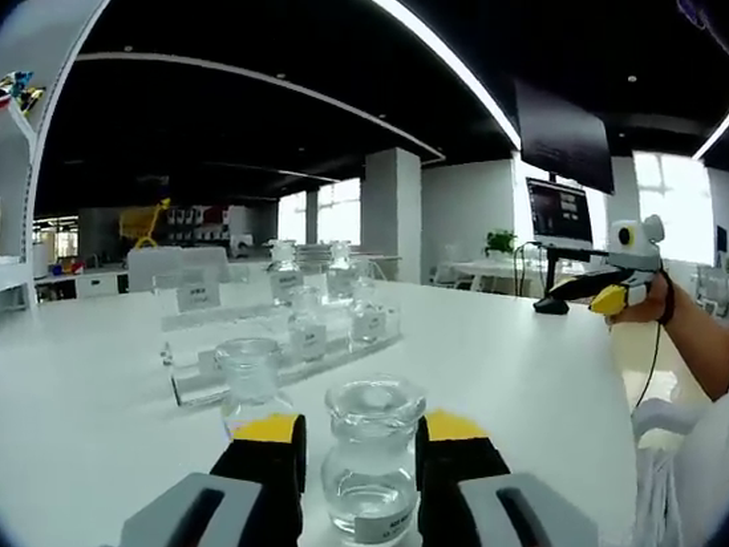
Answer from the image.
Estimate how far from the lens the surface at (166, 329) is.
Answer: 23.1 cm
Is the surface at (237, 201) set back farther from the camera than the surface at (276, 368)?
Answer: Yes
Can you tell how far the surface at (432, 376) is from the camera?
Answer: 30.3 cm
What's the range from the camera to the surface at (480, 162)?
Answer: 453.9 cm
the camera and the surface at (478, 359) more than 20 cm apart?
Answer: Yes
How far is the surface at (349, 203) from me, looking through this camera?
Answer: 538.6 cm
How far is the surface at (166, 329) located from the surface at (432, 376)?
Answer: 29.6 cm
